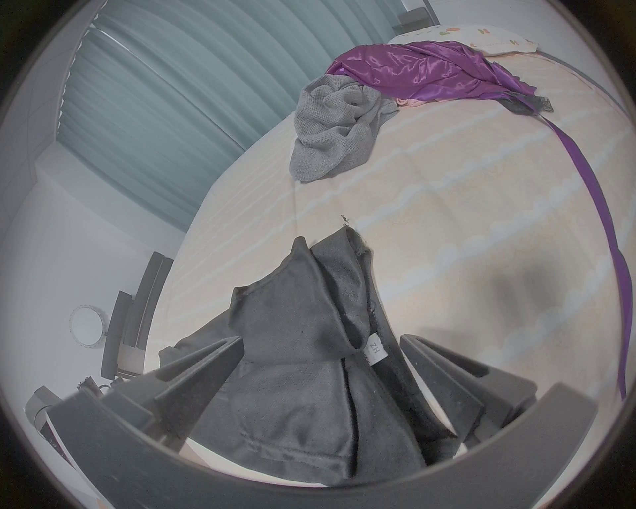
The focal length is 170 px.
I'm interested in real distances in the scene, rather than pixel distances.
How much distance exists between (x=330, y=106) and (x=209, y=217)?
66.0cm

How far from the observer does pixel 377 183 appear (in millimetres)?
191

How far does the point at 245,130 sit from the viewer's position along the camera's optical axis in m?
1.192

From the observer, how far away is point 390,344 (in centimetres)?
11.3

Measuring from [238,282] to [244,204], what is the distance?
25.7cm

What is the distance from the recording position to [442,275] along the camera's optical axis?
11.3cm

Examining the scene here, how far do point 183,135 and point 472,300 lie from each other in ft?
6.779

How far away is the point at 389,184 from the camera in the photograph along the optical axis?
179 mm

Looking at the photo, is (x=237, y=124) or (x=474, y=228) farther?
(x=237, y=124)

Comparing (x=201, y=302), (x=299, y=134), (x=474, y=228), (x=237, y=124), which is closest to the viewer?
(x=474, y=228)

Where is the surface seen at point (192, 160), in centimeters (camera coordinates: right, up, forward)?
(-126.7, 95.7, 136.8)

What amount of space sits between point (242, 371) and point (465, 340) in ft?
0.759

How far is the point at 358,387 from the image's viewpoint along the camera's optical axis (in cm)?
10.4

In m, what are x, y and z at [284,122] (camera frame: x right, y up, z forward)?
(-0.188, 0.750, 0.816)

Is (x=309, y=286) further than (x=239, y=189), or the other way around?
(x=239, y=189)

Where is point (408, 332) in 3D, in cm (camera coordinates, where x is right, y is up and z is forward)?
(6.7, -5.7, 11.1)

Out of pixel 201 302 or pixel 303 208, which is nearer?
pixel 303 208

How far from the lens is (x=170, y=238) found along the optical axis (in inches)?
81.40

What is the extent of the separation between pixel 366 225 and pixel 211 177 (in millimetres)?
1977

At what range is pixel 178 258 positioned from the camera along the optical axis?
0.754 m

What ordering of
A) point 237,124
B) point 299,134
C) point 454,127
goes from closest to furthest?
point 454,127 < point 299,134 < point 237,124

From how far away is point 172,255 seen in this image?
2.061 metres

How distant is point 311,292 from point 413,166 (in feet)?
0.603
